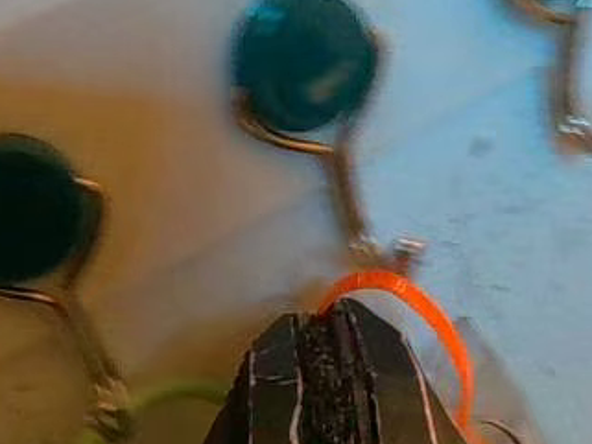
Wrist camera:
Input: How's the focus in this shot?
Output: Soft, with noticeable blur.
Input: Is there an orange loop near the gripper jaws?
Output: Yes, right at the tips.
Input: What is the direct line distance between the hook at 353,199 and pixel 517,264, in cm?
Output: 4.0cm
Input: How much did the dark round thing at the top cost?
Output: Can't tell from a photo.
Input: Would you say the hook at 353,199 sits under 6cm away from the camera? Return a boolean.
Output: false
Input: How far is pixel 8,89 from me, looking through this camera, in cm?
Output: 9.7cm
